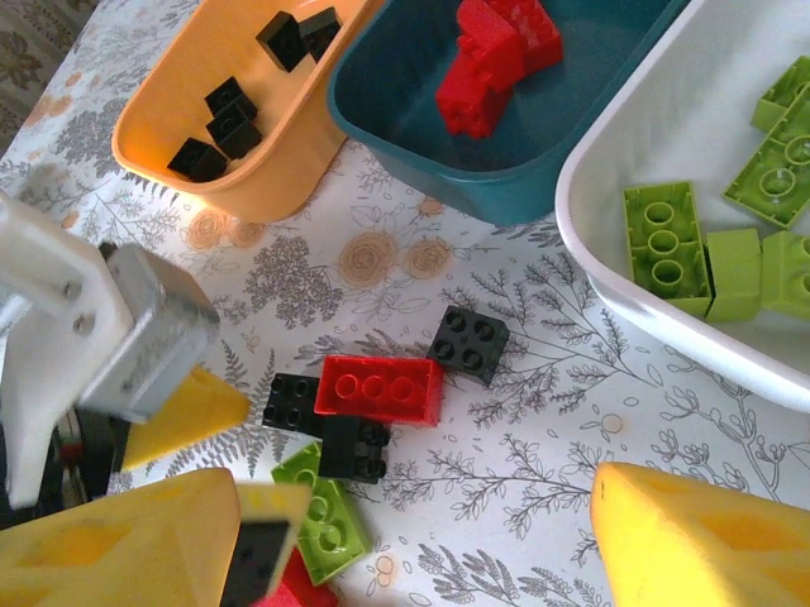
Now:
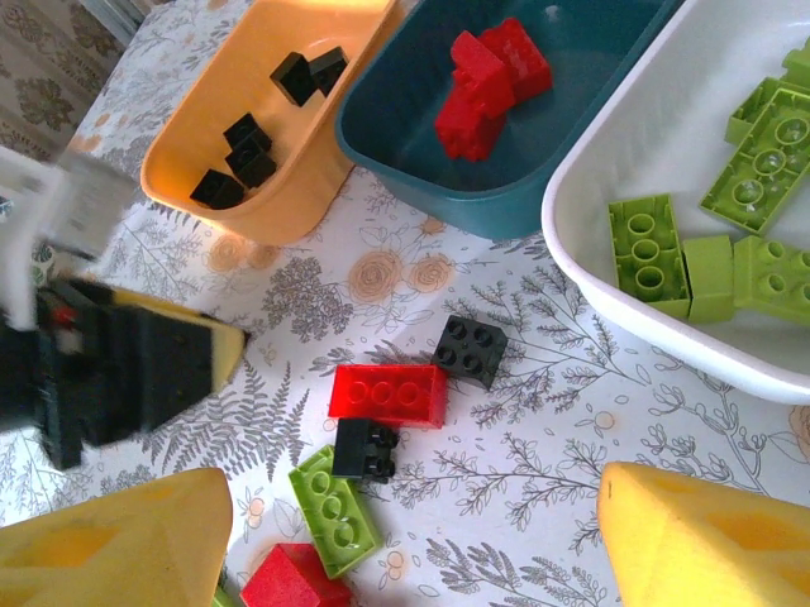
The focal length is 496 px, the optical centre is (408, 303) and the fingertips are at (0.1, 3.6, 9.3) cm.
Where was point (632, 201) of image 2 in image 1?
[649, 188]
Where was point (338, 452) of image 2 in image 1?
[326, 450]
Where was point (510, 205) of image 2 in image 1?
[515, 187]
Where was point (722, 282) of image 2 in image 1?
[749, 281]
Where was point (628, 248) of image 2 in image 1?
[644, 239]
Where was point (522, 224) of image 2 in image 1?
[527, 208]
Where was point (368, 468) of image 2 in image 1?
[358, 469]
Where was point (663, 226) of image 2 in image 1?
[683, 217]
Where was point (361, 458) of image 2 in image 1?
[351, 458]
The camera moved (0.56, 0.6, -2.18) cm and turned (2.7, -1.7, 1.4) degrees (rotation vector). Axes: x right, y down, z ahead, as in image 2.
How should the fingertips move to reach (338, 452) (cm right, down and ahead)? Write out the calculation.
Same point in image 1: (326, 450)
Lens distortion: small
Without the rotation = (326, 450) rotated by (-2.7, 1.7, -1.4) degrees = (344, 477)
Disparity in y = 477 − 452 = 25 px
Pixels from centre = 477 − 303 = 174 px
Depth = (focal length × move down − pixels from centre × move ahead) ÷ disparity = (496 × 0.6 − 174 × (-2.18)) ÷ 25 = (297.6 − (-379.32)) ÷ 25 = 676.92 ÷ 25 = 27.1 cm
Right of the camera = (x − centre x) × depth ÷ focal length = (338 − 408) × 27.1 ÷ 496 = -3.8 cm
Down from the camera = (y − centre y) × depth ÷ focal length = (452 − 303) × 27.1 ÷ 496 = 8.1 cm
From the fingertips = (right, down, depth) − fingertips = (-3.8, 8.1, 27.1) − (0.1, 3.6, 9.3) = (-3.9, 4.5, 17.8) cm
Between the fingers? no
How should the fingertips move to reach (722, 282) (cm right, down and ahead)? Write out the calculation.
Same point in image 1: (749, 281)
Lens distortion: small
Without the rotation = (749, 281) rotated by (-2.7, 1.7, -1.4) degrees = (770, 295)
Disparity in x = 770 − 722 = 48 px
Pixels from centre = 770 − 408 = 362 px
Depth = (focal length × move right − pixels from centre × move ahead) ÷ disparity = (496 × 0.56 − 362 × (-2.18)) ÷ 48 = (277.76 − (-789.16)) ÷ 48 = 1066.92 ÷ 48 = 22.2 cm
Right of the camera ≈ 14.2 cm
Down from the camera ≈ -0.9 cm
From the fingertips = (right, down, depth) − fingertips = (14.2, -0.9, 22.2) − (0.1, 3.6, 9.3) = (14.1, -4.5, 12.9) cm
Between the fingers? no
